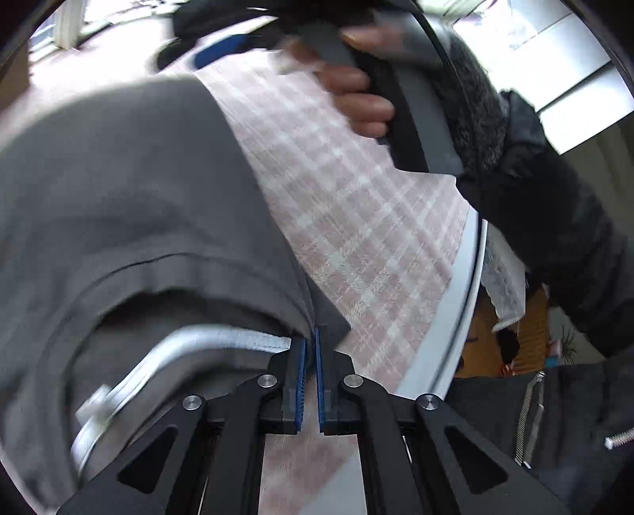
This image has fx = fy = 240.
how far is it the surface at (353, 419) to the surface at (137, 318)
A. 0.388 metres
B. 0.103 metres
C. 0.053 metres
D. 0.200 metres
B
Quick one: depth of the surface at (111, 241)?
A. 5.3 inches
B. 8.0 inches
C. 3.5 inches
C
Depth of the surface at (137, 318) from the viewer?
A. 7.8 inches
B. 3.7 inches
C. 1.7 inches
B
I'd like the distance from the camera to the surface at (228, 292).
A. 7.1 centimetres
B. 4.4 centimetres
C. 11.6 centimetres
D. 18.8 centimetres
C
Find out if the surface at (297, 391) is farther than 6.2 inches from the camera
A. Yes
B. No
B
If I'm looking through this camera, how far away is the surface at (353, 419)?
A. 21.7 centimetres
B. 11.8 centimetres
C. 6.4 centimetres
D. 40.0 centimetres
C
